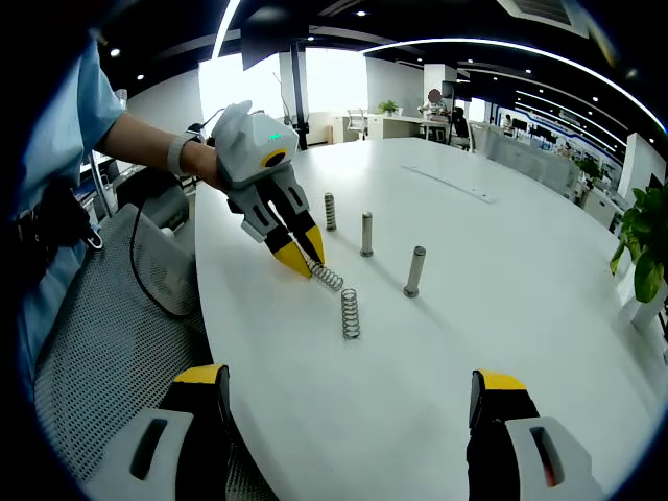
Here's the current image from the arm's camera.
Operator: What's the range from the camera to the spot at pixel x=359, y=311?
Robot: 220 millimetres
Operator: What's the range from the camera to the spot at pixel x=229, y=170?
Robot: 178 millimetres
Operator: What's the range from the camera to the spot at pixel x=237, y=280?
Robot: 262 millimetres
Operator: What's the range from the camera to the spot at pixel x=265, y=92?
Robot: 2934 millimetres
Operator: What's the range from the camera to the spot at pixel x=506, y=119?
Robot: 2490 millimetres
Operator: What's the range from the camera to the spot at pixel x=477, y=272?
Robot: 251 millimetres
